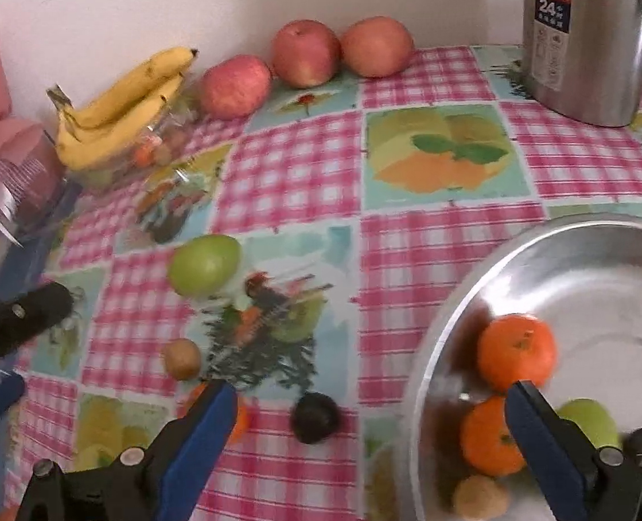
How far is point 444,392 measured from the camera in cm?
14.7

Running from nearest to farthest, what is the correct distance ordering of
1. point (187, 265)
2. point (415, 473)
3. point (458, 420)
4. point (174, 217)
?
point (415, 473)
point (458, 420)
point (187, 265)
point (174, 217)

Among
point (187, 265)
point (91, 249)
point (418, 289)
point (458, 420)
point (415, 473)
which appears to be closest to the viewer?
point (415, 473)

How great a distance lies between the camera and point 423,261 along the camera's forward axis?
206 millimetres

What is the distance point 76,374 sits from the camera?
254mm

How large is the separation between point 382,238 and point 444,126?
119mm

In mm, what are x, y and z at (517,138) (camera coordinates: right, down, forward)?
(150, -99, 233)

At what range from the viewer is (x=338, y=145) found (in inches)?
11.09

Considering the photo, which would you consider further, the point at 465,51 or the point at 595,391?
the point at 465,51

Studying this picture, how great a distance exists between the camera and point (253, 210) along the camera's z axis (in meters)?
0.274

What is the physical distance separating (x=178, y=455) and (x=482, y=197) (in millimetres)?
223

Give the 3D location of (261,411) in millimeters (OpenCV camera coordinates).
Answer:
(-36, 86, 189)

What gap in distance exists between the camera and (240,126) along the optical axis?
358 mm

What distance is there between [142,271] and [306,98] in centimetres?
23.8

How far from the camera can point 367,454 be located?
0.159 m

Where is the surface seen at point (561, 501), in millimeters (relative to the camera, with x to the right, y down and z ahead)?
(55, 57, 54)

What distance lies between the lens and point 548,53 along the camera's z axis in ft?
0.690

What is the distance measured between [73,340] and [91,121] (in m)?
0.262

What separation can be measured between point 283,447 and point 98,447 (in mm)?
169

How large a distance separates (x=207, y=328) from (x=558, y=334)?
0.723 ft

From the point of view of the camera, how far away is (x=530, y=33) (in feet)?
0.716

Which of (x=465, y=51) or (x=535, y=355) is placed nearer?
(x=535, y=355)

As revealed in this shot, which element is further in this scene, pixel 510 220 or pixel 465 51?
pixel 465 51
